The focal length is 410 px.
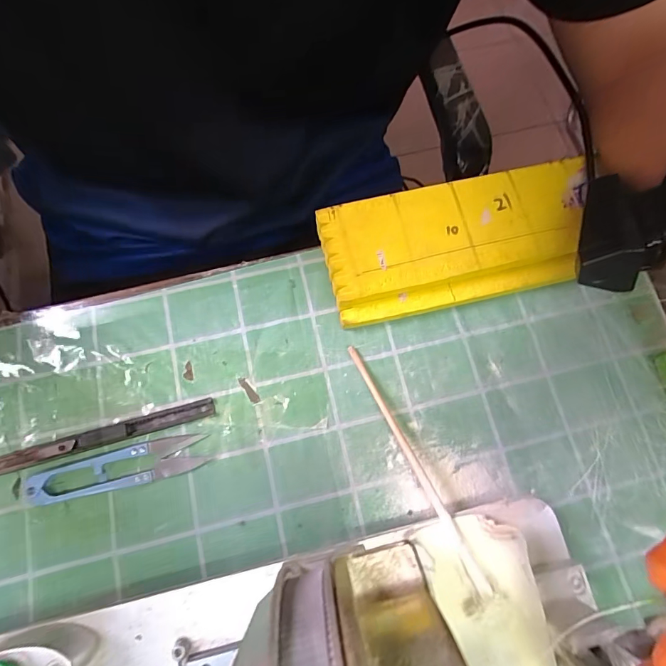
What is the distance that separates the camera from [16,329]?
0.272 meters

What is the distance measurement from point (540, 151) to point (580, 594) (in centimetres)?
126.0

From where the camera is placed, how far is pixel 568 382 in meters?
0.272

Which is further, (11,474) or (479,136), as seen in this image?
(479,136)

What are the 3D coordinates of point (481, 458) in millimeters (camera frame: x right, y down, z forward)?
(94, 80, 260)

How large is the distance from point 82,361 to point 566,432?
0.319 meters

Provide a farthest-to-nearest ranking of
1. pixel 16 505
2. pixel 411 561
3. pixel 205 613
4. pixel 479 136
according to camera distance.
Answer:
pixel 479 136 → pixel 16 505 → pixel 205 613 → pixel 411 561

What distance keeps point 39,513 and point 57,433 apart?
0.046m

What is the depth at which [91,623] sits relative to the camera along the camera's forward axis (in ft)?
0.695

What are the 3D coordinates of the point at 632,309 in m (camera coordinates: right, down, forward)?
(0.211, -0.016, 0.289)

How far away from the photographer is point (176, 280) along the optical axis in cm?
28.5

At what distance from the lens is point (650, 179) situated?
22.7 cm

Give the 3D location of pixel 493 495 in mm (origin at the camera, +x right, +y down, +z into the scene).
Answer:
(99, 101, 254)

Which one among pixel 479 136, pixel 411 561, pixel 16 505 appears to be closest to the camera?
pixel 411 561

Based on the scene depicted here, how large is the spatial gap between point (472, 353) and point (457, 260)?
63mm

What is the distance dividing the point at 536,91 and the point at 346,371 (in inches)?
51.26

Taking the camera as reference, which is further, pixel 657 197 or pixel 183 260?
pixel 183 260

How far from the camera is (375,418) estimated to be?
26.4 cm

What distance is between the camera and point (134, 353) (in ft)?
0.888

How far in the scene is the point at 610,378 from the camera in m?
0.274

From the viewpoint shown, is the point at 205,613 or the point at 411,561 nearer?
the point at 411,561

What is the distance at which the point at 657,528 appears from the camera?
25.2cm

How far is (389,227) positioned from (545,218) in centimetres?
10.7
